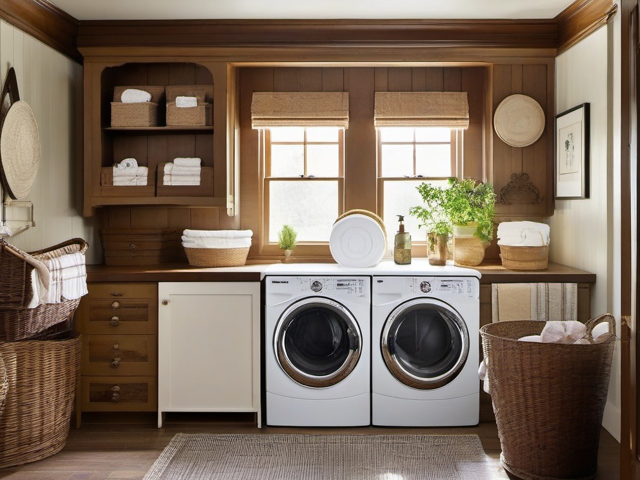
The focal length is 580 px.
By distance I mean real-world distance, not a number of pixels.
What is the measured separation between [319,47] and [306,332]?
1.75 metres

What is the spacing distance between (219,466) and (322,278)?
1.09 meters

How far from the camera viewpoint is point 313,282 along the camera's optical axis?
3.16 m

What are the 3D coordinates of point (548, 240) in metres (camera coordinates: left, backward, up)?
(-1.35, -3.40, -0.01)

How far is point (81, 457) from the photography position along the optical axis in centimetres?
288

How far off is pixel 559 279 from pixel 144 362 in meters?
2.36

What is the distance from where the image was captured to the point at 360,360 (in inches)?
125

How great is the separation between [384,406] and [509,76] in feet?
7.17

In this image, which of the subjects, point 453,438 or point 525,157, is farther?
point 525,157

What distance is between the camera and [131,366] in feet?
10.7

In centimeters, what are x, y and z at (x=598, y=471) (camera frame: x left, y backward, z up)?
(-130, -269, -108)

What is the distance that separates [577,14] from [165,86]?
101 inches

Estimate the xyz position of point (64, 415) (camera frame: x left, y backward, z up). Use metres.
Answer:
(1.31, -2.94, -0.90)

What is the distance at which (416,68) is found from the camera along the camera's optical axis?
384 centimetres

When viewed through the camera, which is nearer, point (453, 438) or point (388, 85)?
point (453, 438)

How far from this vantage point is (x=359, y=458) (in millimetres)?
2852

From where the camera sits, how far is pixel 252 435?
3.14 meters

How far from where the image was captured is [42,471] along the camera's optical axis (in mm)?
2712

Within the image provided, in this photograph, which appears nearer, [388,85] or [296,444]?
[296,444]

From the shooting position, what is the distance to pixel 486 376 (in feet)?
9.00

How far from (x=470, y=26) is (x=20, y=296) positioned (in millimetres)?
2905
